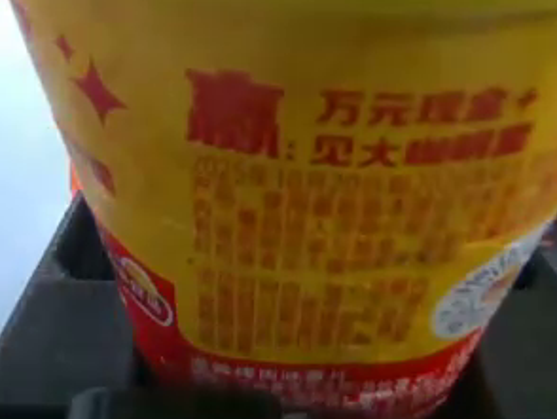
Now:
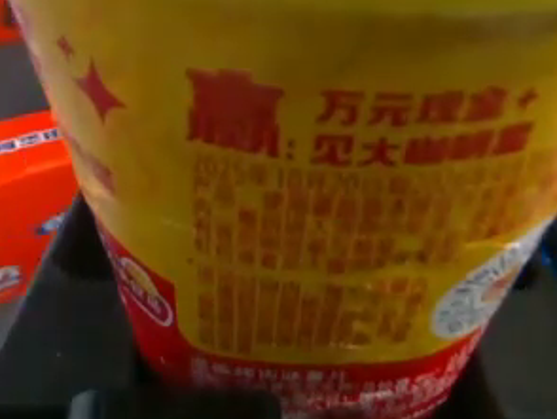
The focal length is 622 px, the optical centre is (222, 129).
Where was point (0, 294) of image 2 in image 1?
hidden
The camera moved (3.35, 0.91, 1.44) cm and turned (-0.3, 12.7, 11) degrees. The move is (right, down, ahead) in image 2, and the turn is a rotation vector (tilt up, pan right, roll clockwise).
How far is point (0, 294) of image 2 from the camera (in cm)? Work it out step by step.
Match in image 1: hidden, so can't triangulate
Estimated depth ≈ 33.2 cm
